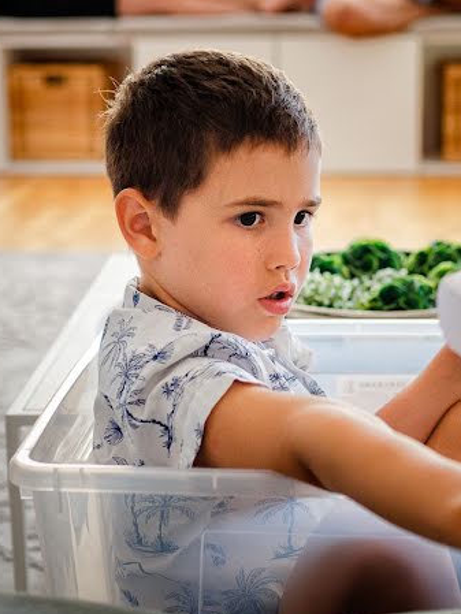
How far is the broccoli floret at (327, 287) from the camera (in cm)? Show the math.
Edge pixels: (302, 287), (355, 295)
Actual size ≈ 7.1 cm
Size in the image = sqrt((355 - 302)^2 + (295 - 287)^2) = 54 px
Focal length ≈ 1310 px
Distance = focal length * actual size / size in the image = 1310 * 7.1 / 54 = 172.2 cm
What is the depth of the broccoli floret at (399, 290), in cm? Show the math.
Edge pixels: (368, 294), (435, 292)
Actual size ≈ 8.5 cm
Size in the image = sqrt((435 - 368)^2 + (294 - 292)^2) = 67 px
Distance = focal length * actual size / size in the image = 1310 * 8.5 / 67 = 166.2 cm
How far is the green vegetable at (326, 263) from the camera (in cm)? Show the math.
Edge pixels: (310, 267), (346, 270)
Actual size ≈ 5.0 cm
Size in the image = sqrt((346 - 310)^2 + (270 - 267)^2) = 36 px
Distance = focal length * actual size / size in the image = 1310 * 5.0 / 36 = 181.9 cm
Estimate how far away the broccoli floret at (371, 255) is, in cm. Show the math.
Edge pixels: (344, 264), (399, 253)
Actual size ≈ 8.0 cm
Size in the image = sqrt((399 - 344)^2 + (264 - 253)^2) = 56 px
Distance = focal length * actual size / size in the image = 1310 * 8.0 / 56 = 187.1 cm
